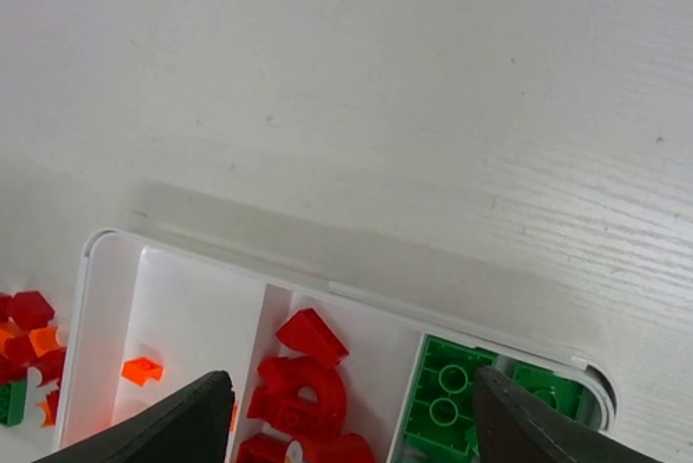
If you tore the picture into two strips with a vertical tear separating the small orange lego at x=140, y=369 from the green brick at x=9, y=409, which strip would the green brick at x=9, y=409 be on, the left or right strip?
left
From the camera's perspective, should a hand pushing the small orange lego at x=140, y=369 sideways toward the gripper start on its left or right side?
left
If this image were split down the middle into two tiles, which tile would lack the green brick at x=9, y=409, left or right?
right
